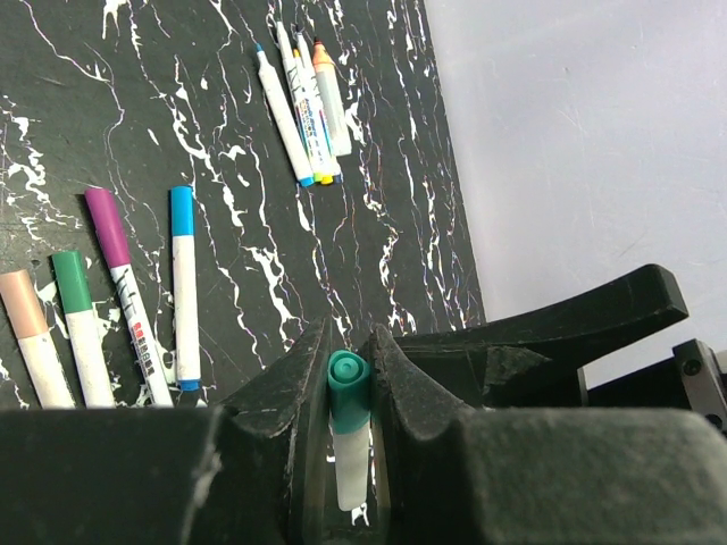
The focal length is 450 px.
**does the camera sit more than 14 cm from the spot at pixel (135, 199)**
yep

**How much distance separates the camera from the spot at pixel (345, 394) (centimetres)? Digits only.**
11.5

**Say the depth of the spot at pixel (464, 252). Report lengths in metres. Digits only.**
0.635

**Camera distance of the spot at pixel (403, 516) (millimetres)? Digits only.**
61

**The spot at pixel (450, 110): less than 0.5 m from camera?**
nope

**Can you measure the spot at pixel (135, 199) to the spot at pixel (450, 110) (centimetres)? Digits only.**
52.1

